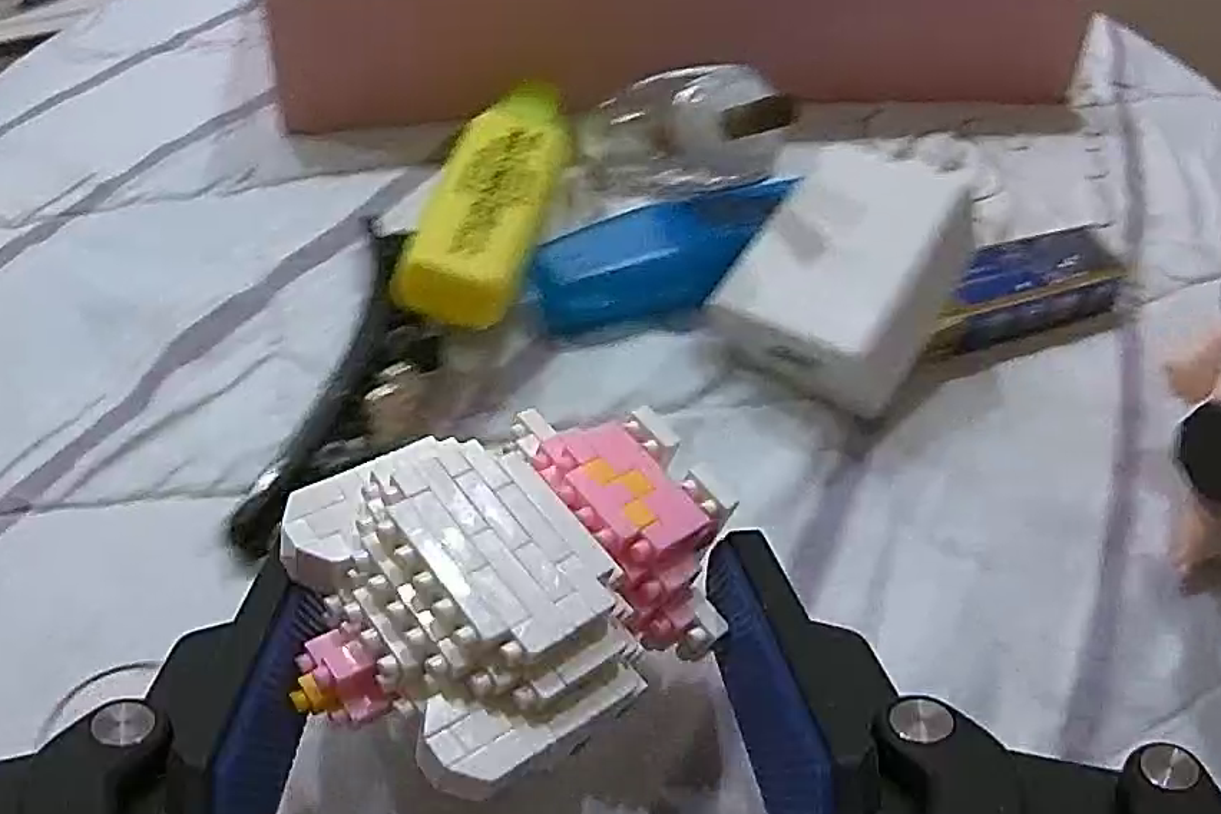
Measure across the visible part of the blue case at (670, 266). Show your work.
Real size: about 2.7 cm
Edges: (651, 201), (686, 318)
Apparent size = sqrt((686 - 651)^2 + (318 - 201)^2) = 122 px
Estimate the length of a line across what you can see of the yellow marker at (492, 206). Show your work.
Real size: about 2.5 cm
Edges: (435, 181), (543, 229)
Apparent size = sqrt((543 - 435)^2 + (229 - 181)^2) = 118 px
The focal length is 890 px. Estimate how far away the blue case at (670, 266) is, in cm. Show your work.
Depth = focal length * real size / apparent size = 890 * 2.7 / 122 = 19.7 cm
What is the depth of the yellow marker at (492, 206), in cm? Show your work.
Depth = focal length * real size / apparent size = 890 * 2.5 / 118 = 18.9 cm
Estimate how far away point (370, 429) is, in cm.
15.7
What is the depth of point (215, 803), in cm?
6.9
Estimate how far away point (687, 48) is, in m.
0.245
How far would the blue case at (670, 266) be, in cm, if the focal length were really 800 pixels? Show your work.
Depth = focal length * real size / apparent size = 800 * 2.7 / 122 = 17.7 cm
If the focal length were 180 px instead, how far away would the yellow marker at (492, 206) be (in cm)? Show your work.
Depth = focal length * real size / apparent size = 180 * 2.5 / 118 = 3.8 cm
